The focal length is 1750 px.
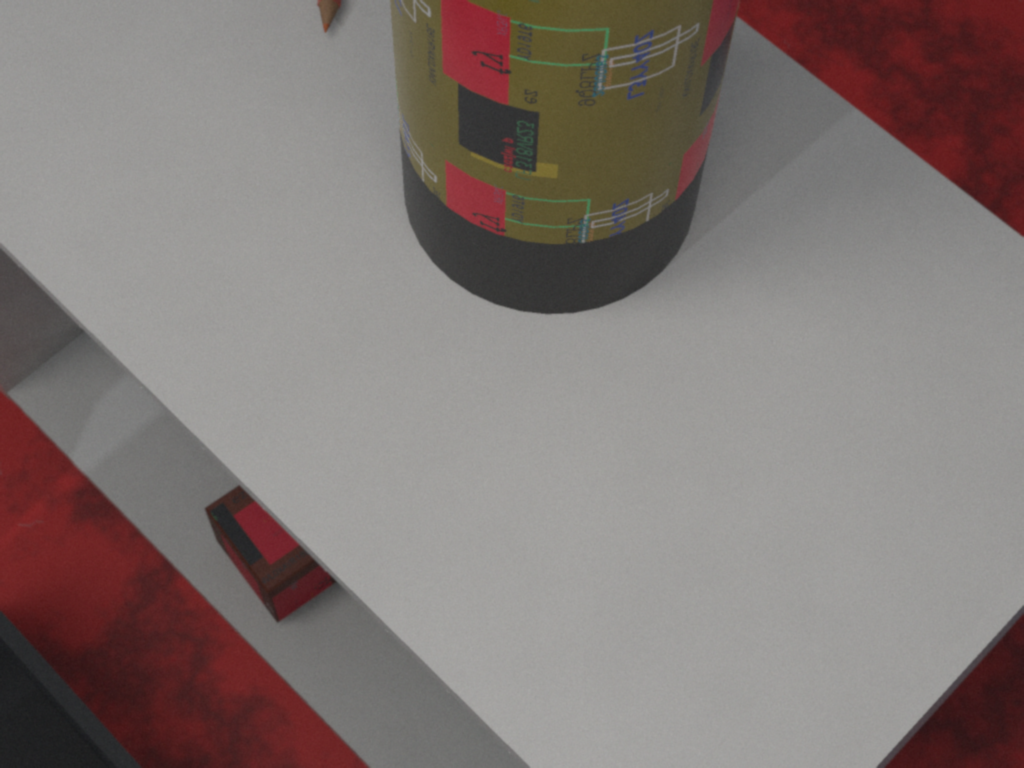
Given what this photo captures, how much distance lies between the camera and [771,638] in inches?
18.27

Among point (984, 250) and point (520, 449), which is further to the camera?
point (984, 250)

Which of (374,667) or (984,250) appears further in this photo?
(374,667)

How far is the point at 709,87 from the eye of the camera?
43.9 centimetres

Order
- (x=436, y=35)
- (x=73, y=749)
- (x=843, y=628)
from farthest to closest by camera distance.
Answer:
(x=73, y=749) > (x=843, y=628) > (x=436, y=35)

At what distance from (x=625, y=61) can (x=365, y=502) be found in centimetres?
14.8

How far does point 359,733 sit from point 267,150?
0.258 metres

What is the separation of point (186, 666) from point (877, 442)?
327 mm

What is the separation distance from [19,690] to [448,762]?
6.78 inches

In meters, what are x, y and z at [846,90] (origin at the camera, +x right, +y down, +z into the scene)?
(0.158, -0.139, 0.827)

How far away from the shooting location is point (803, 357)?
50.1 centimetres

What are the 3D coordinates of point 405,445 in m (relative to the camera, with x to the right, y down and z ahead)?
(-0.030, 0.017, 0.487)

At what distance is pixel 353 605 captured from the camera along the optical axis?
70.4 centimetres

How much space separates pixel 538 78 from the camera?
40.4 cm

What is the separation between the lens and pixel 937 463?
48.7 centimetres

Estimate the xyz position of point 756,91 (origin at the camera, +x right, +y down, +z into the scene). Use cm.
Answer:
(7.6, -9.1, 54.1)

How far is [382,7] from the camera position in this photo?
0.553 metres

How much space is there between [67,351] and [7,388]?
30mm

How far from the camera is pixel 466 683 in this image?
0.457m

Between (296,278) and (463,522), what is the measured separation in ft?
0.298

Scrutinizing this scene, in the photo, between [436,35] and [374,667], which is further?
[374,667]

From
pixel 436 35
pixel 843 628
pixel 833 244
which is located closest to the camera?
pixel 436 35

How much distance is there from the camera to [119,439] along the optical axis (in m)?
0.734
